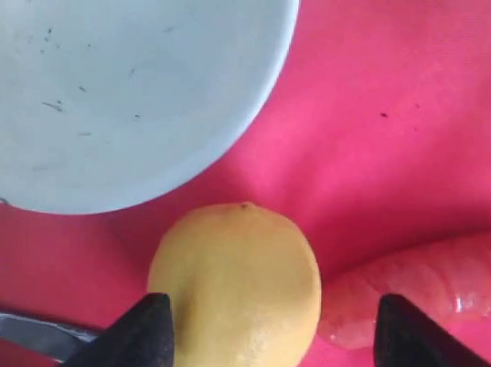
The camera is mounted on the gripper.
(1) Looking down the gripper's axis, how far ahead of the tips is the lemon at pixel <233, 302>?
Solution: 0.006 m
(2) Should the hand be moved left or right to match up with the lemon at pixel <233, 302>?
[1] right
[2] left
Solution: 2
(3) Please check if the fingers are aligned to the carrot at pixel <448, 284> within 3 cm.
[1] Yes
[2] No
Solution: 2
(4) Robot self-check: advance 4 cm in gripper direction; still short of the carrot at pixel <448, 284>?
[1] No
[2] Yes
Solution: 1
